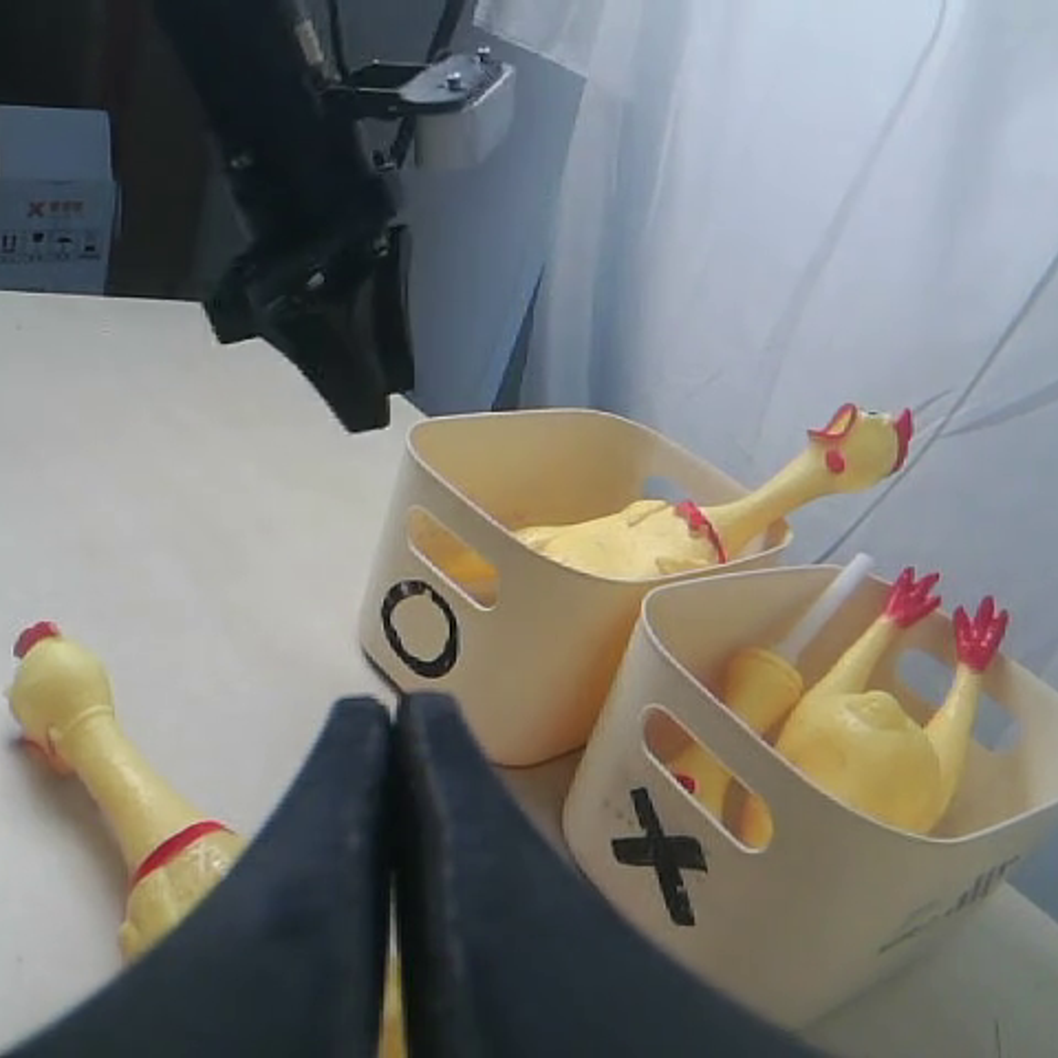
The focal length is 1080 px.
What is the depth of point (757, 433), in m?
0.973
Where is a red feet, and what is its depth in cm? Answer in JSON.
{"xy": [977, 633], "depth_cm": 62.9}
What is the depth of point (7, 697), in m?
0.528
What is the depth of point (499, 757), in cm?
61.6
